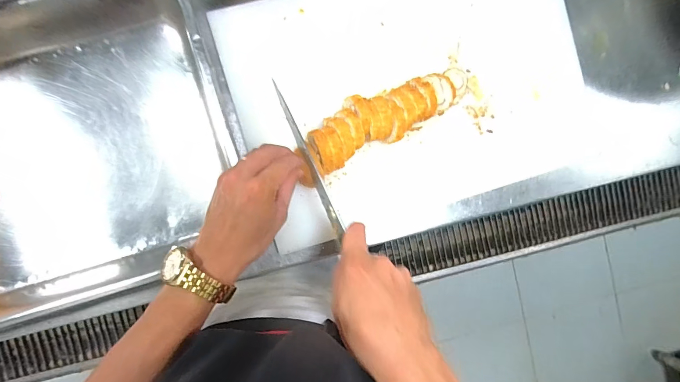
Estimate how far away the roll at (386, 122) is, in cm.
42.4
